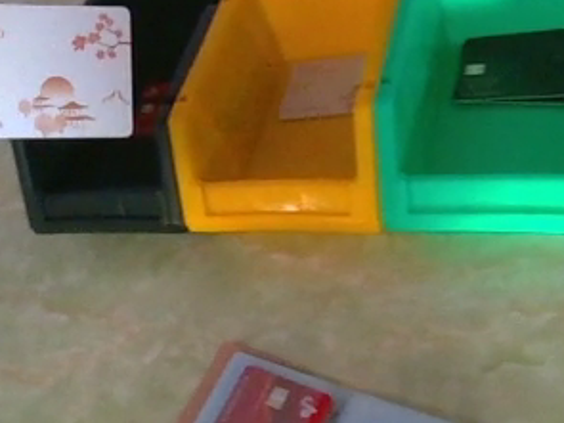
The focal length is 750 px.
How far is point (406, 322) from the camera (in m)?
0.392
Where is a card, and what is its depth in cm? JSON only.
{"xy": [48, 71], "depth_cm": 29.5}
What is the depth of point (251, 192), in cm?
42.0
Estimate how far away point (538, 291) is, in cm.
37.7
